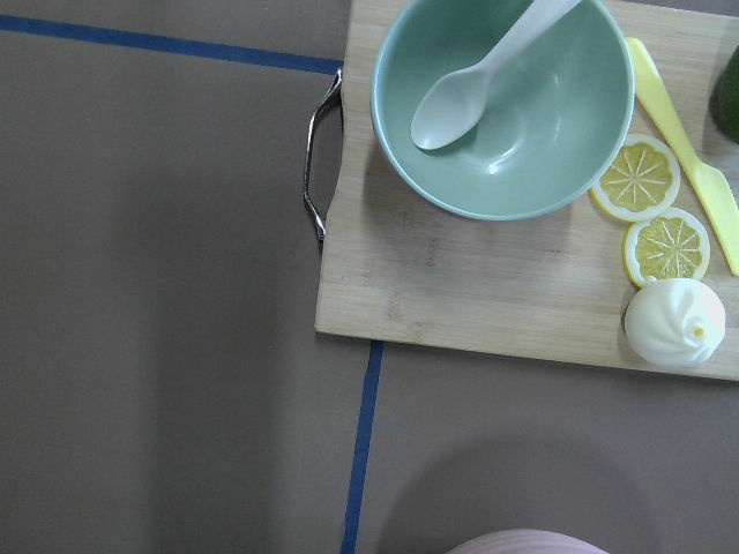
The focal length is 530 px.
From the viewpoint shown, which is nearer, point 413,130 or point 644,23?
point 413,130

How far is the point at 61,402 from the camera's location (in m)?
0.364

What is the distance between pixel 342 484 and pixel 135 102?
0.295 meters

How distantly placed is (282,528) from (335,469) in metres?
0.055

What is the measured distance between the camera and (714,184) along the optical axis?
35.6 cm

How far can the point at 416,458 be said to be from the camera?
14.44 inches

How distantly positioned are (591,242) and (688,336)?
0.267ft

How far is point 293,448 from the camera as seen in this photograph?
36.6 cm

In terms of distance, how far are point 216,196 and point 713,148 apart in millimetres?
335

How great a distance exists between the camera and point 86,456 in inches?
14.39

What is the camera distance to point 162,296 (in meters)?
0.362

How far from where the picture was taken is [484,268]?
35.4cm

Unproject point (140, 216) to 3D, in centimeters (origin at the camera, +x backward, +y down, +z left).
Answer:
(-36.0, -4.0, 15.6)

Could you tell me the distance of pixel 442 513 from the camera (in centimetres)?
36.8

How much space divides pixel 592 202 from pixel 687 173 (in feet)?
0.218

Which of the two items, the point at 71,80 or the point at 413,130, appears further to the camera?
the point at 71,80

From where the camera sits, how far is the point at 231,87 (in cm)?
35.7

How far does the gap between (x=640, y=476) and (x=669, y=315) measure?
120mm

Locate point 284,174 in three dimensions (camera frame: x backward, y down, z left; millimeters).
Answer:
(-360, -68, 58)

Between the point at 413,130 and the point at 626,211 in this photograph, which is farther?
the point at 626,211

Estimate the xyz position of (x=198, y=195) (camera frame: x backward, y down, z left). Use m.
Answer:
(-0.360, -0.054, 0.117)
